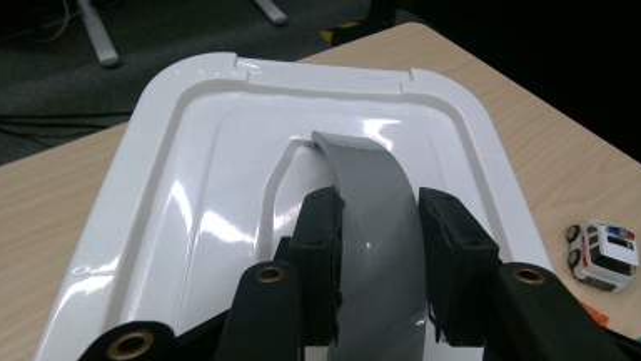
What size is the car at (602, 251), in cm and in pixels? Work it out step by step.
True size ≈ 5.5 cm
Edges: (602, 223), (602, 288)
Size in pixels = 288 - 223 = 65 px
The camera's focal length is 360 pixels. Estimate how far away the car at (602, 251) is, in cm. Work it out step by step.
Distance = focal length · true size / size in pixels = 360 · 5.5 / 65 = 30.5 cm
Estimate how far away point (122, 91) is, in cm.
135.6
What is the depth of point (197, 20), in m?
1.690
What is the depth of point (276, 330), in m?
0.057
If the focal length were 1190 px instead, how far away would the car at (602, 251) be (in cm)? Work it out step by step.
Distance = focal length · true size / size in pixels = 1190 · 5.5 / 65 = 100.7 cm
